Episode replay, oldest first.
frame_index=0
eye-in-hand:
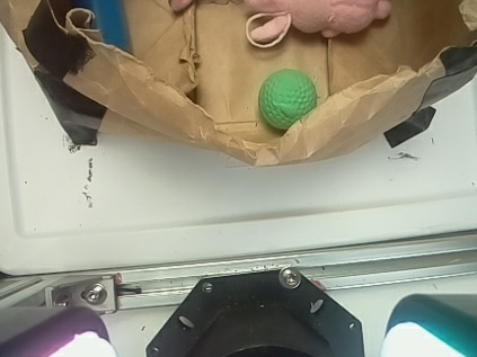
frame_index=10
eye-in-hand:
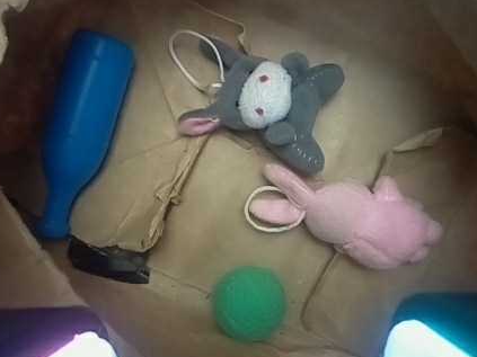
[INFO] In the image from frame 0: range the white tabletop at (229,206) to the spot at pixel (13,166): 0.181m
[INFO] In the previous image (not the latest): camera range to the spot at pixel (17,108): 0.301m
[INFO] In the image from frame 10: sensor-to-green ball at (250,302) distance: 0.193m
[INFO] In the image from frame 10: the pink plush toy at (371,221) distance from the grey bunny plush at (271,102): 0.078m
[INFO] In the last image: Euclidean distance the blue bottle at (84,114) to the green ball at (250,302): 0.132m
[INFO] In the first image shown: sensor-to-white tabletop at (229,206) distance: 0.289m
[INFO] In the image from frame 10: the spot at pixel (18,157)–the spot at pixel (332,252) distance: 0.192m
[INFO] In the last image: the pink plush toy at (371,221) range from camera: 0.187m
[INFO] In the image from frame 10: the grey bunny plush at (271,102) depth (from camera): 0.177m
